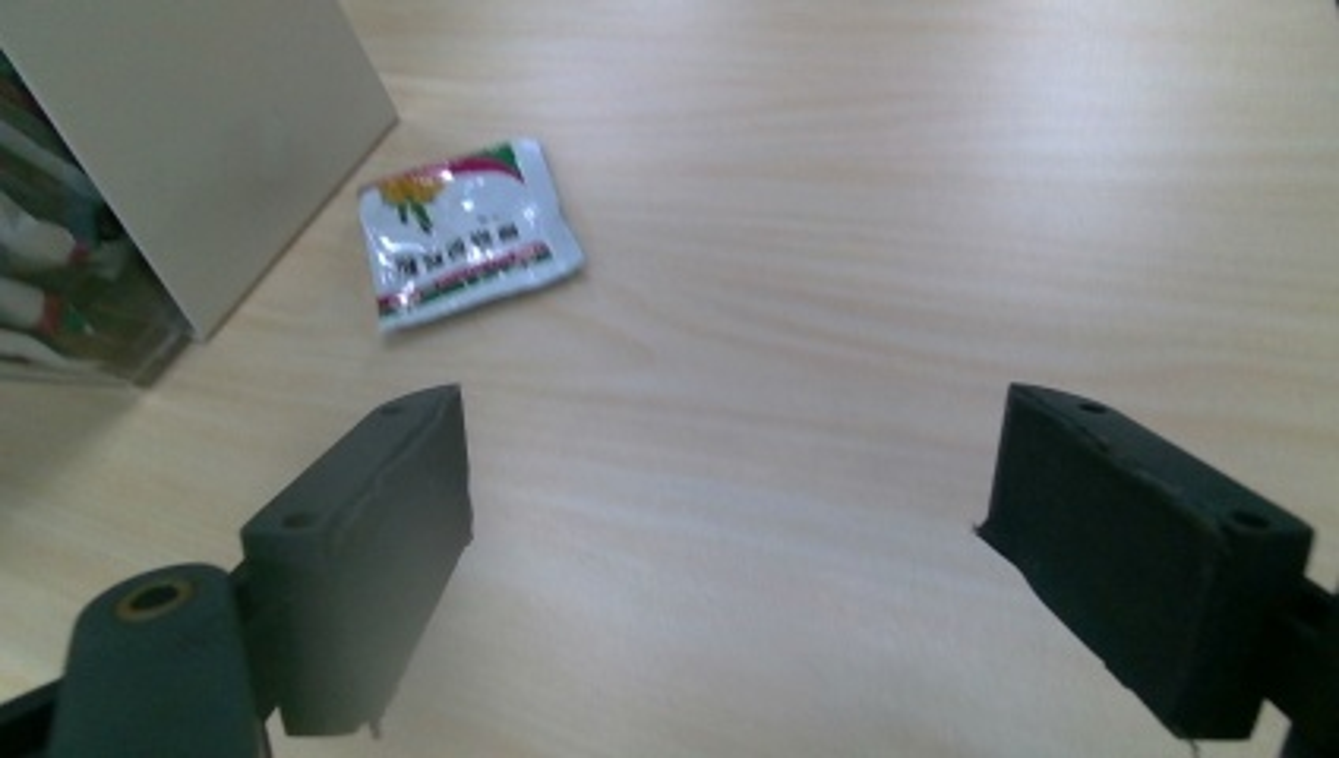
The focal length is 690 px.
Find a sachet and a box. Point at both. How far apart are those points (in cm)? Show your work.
Sachet: pixel (472, 232), depth ≈ 23.3 cm
Box: pixel (222, 143), depth ≈ 22.6 cm
Gap across the image ≈ 8.6 cm
Depth gap = 23.3 - 22.6 = 0.7 cm
Total distance = sqrt(gap across the image^2 + depth gap^2) = sqrt(8.6^2 + 0.7^2) = 8.6 cm
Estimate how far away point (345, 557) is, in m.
0.07
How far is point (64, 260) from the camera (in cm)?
20.1
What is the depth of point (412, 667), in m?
0.17
